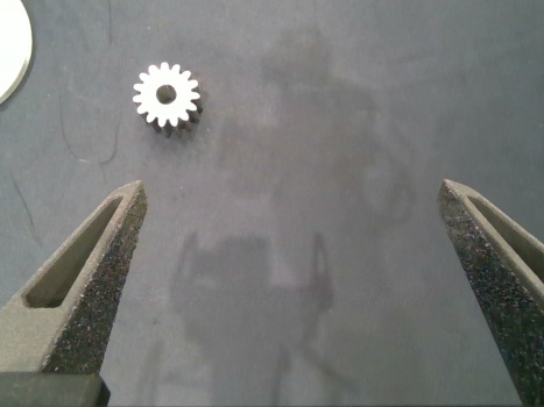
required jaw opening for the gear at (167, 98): 48 millimeters
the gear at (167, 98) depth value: 304 millimeters
